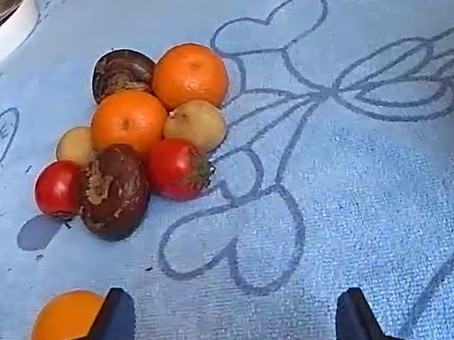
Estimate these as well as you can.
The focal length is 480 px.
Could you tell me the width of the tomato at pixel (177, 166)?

2.7 centimeters

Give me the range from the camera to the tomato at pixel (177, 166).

20.0 centimeters

